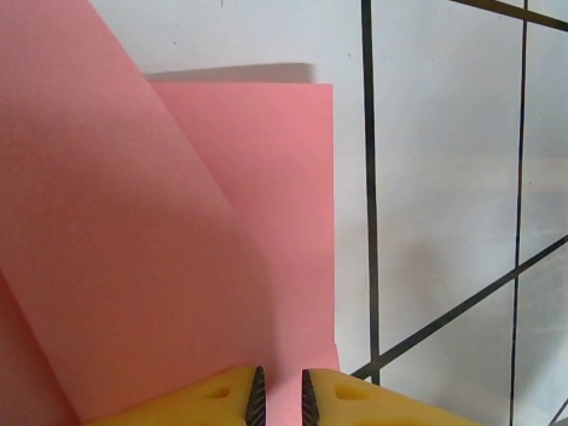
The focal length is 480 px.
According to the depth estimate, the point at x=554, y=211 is 225mm from the camera.
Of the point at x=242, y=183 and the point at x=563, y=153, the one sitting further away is the point at x=563, y=153.
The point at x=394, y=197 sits 129mm from the camera.
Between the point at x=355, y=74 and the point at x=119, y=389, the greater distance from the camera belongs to the point at x=355, y=74.
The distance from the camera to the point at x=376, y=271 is 126mm.
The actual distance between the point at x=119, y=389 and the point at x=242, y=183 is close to 40mm.
